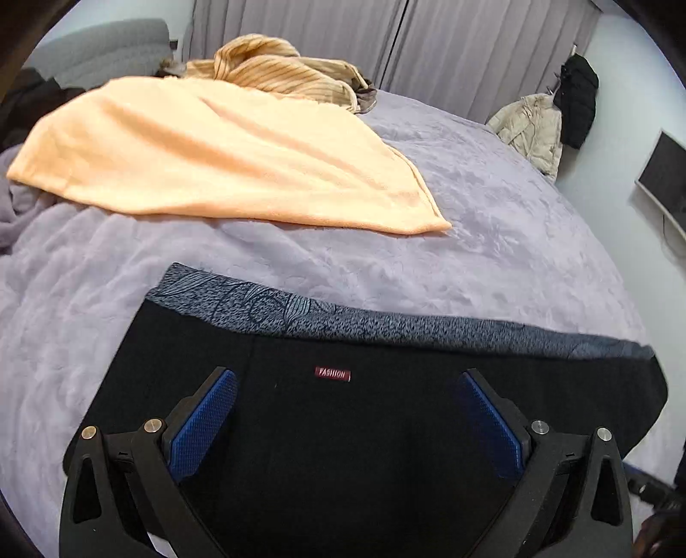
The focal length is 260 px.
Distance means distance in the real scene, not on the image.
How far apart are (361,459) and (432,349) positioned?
0.302 feet

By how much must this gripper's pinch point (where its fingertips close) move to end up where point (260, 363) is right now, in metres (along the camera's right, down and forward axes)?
(-0.050, 0.007, 0.018)

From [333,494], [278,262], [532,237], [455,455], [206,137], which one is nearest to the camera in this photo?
[333,494]

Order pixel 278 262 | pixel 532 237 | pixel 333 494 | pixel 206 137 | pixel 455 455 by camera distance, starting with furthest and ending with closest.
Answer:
pixel 532 237 > pixel 206 137 > pixel 278 262 > pixel 455 455 > pixel 333 494

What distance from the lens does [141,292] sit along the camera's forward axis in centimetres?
17.7

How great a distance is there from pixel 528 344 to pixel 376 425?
162 millimetres

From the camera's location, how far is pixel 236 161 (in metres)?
0.264

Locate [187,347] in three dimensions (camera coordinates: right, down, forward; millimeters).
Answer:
(-99, 34, 143)

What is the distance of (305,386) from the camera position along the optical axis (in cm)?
14.6

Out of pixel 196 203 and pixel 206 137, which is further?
pixel 206 137

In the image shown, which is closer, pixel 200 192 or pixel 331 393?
pixel 331 393

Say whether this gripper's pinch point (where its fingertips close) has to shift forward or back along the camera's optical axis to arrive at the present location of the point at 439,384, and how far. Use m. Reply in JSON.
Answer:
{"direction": "forward", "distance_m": 0.033}

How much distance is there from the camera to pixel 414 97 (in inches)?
52.69

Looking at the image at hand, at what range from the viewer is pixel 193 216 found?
0.235 m

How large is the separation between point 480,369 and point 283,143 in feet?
1.232

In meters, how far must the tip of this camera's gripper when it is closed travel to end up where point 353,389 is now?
0.031

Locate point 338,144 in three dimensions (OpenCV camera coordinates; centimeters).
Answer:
(-1.1, -23.2, 36.7)

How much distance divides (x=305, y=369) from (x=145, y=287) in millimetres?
158

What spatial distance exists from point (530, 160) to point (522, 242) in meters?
1.546

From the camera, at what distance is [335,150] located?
1.139 ft

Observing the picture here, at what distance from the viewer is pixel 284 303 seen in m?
0.180

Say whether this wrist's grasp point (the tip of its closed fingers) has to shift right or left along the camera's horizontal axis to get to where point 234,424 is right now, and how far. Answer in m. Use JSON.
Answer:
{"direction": "left", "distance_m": 0.059}

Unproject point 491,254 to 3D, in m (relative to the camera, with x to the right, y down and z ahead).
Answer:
(0.187, -0.050, 0.301)

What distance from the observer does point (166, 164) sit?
9.46 inches

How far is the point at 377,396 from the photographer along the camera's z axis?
151mm

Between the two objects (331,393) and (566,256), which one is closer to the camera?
(331,393)

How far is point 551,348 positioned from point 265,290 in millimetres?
268
